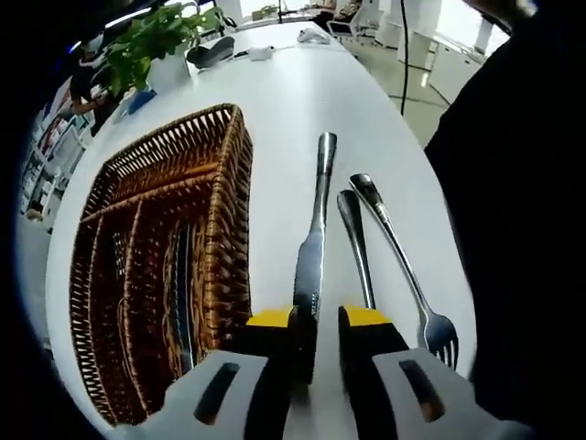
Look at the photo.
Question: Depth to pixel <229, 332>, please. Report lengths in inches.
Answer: 3.4in

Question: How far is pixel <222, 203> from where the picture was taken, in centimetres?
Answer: 10.8cm

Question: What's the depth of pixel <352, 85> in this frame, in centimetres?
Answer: 25.0cm

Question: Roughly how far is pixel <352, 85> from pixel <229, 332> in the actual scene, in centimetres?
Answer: 34.7cm

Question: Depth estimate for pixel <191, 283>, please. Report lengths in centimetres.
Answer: 12.7cm

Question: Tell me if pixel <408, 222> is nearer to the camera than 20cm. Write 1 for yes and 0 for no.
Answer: 1

